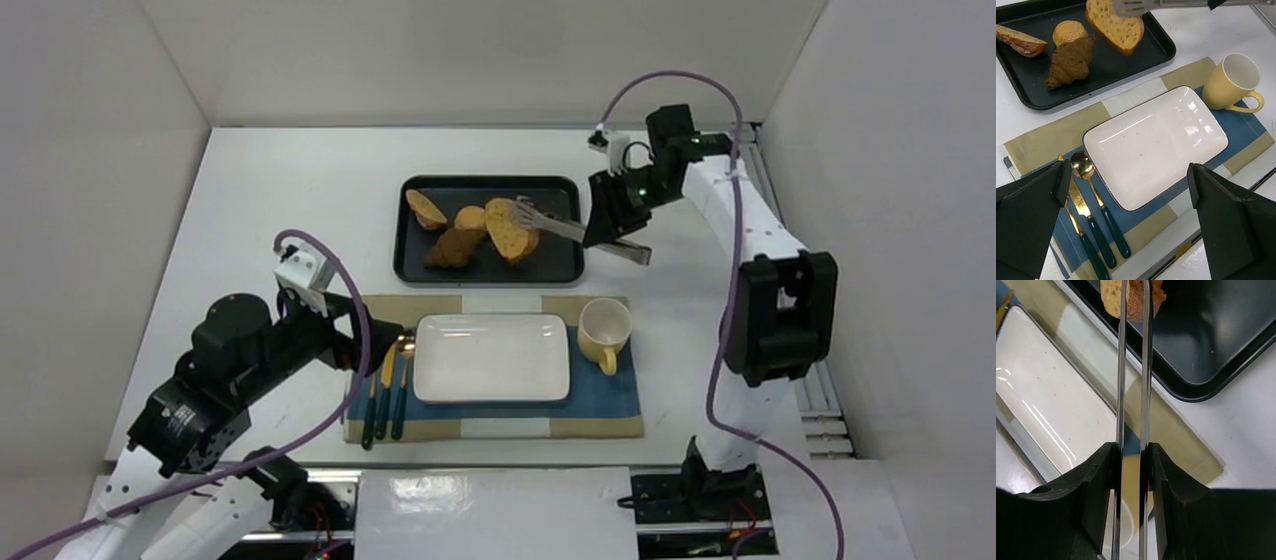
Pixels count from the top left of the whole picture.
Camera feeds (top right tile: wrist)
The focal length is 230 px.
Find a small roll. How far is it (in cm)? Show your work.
Position in the image: (1070, 32)
Edge pixels: (1052, 36), (1082, 26)
Apparent size = √((1082 - 1052)² + (36 - 26)²) = 32 px
Physical size ≈ 6.2 cm
Distance = focal length × physical size / apparent size = 230 × 6.2 / 32 = 44.6 cm
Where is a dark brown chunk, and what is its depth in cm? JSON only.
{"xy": [1070, 61], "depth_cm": 40.1}
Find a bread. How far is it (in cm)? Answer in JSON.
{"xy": [1116, 26], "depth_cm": 40.9}
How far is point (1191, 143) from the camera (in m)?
0.438
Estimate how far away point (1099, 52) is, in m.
0.481
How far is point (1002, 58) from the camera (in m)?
0.406
